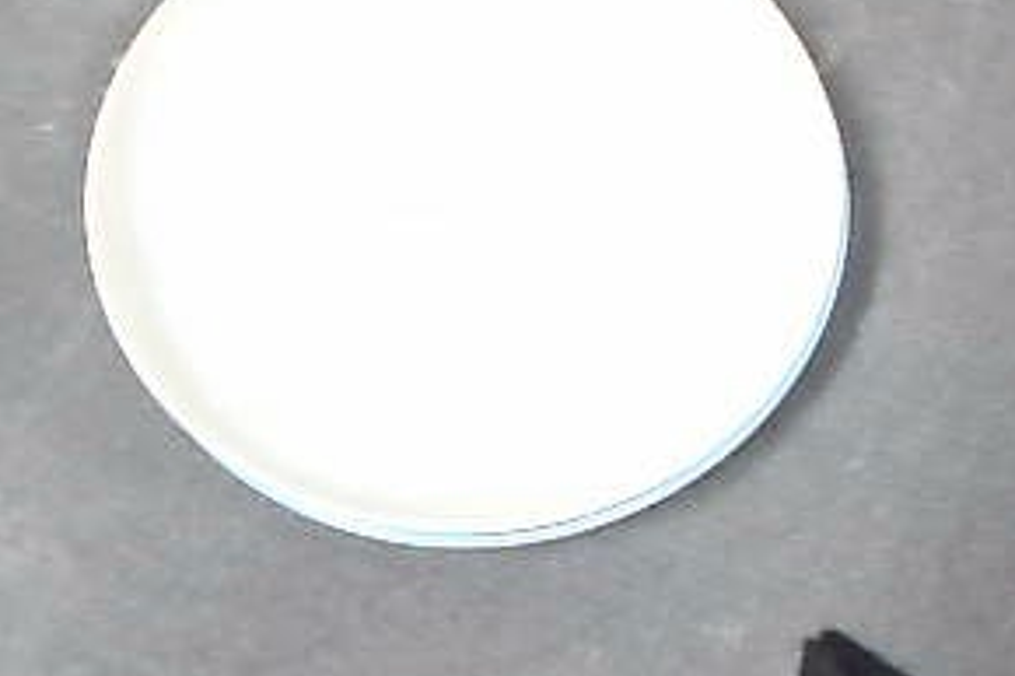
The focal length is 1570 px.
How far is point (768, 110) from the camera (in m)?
0.438
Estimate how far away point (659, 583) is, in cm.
40.2
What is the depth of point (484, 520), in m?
0.395
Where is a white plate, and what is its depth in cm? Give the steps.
Pixel: (467, 173)
Edge pixels: (85, 206), (845, 206)
Size in the image = 845 - 85 = 760 px
Actual size ~ 20.9 cm
Depth = focal length * actual size / size in the image = 1570 * 20.9 / 760 = 43.2 cm
